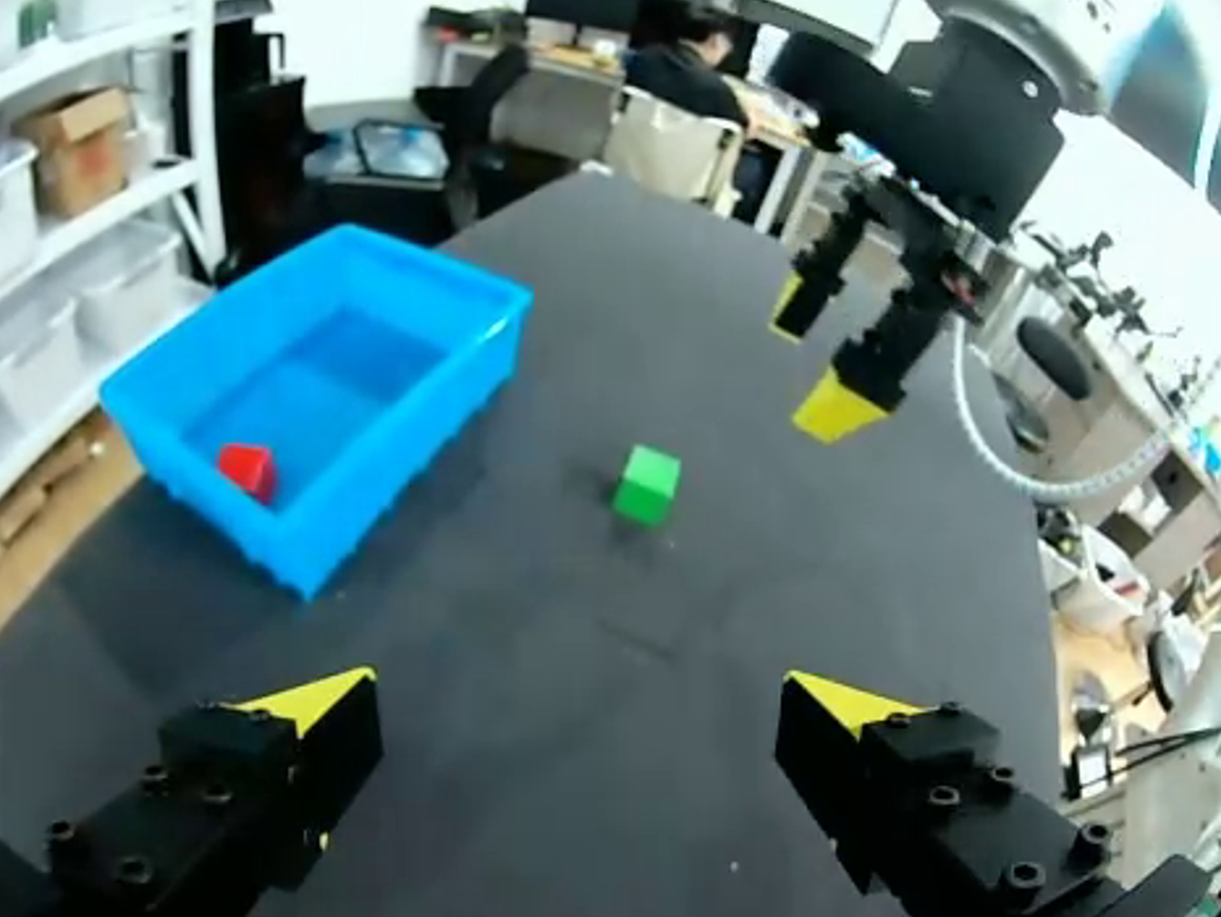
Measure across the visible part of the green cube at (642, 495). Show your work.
Physical size ~ 4.4 cm
Edge pixels: (634, 522), (657, 452)
Size in pixels = sqrt((657 - 634)**2 + (522 - 452)**2) = 74 px
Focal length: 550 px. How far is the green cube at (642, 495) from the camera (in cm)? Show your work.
Distance = focal length * physical size / size in pixels = 550 * 4.4 / 74 = 32.7 cm
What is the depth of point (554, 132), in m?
2.66
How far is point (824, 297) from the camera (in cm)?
27.5
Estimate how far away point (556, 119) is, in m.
2.60
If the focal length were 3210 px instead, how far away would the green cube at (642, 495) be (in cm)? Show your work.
Distance = focal length * physical size / size in pixels = 3210 * 4.4 / 74 = 190.9 cm
